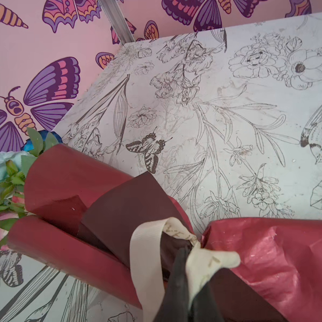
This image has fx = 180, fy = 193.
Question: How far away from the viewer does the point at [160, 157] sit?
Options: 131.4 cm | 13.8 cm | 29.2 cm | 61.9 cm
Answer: 29.2 cm

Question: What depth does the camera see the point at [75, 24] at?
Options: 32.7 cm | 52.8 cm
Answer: 52.8 cm

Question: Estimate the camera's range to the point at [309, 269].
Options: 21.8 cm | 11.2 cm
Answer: 11.2 cm

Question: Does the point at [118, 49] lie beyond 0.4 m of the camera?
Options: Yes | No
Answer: Yes

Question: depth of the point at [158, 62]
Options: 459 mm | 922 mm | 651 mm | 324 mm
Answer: 459 mm

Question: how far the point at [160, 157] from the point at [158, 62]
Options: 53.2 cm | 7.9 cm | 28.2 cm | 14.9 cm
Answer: 28.2 cm

